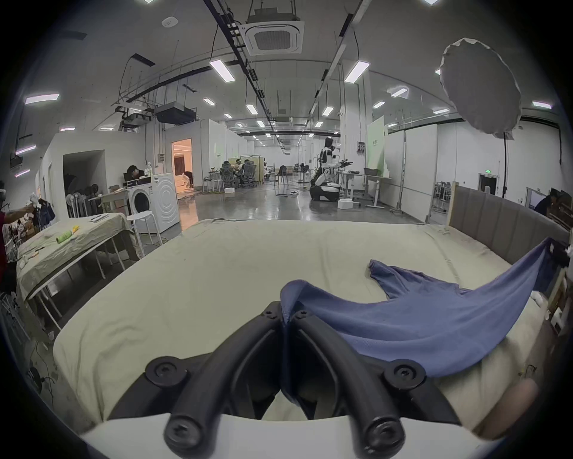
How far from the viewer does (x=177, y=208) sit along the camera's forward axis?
2.442 meters

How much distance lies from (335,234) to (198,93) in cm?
964.0

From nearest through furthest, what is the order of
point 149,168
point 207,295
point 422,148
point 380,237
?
point 207,295, point 380,237, point 149,168, point 422,148

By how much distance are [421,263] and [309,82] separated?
28.296ft

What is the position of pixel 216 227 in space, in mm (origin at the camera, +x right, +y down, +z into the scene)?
(-407, -14, 930)

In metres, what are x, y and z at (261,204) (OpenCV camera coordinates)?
(-0.577, -0.602, 3.867)

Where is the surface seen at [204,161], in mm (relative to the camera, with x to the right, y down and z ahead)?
(-3407, -2857, 6199)

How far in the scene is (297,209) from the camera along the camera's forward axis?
11.127 feet

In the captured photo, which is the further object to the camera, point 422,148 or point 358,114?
point 358,114

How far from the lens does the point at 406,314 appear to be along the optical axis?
0.308 meters

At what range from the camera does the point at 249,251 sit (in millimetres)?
663

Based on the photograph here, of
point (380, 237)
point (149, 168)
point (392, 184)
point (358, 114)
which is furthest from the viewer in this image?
point (358, 114)

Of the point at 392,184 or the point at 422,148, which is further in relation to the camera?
the point at 392,184

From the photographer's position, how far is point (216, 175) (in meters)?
6.132

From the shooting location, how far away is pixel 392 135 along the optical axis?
3.065 m

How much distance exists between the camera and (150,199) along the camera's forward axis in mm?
1830

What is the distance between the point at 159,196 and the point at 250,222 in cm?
189.9

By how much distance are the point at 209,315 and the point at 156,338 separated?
144mm

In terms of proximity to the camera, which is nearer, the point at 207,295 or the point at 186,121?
the point at 207,295

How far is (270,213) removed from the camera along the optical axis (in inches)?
122.39

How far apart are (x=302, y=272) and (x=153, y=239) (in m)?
2.302

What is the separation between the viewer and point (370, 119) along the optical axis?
16.080 feet

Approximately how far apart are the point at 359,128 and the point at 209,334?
6.815m
